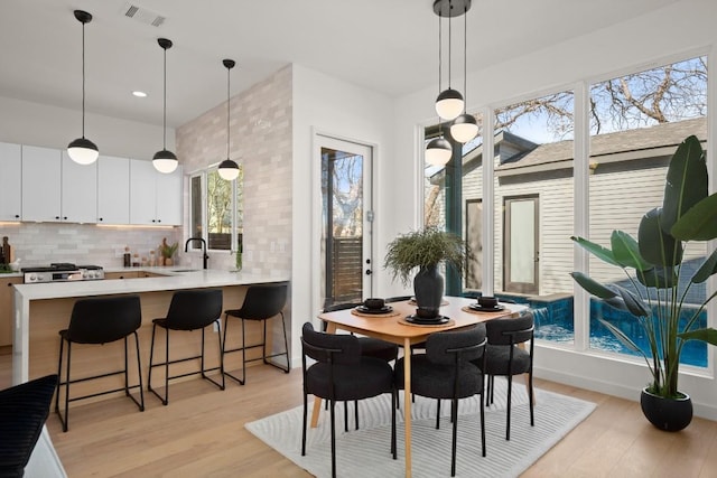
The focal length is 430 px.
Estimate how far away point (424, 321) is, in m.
2.674
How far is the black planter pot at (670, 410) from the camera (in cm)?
285.9
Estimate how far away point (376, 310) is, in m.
3.004
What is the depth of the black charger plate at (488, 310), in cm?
310.2
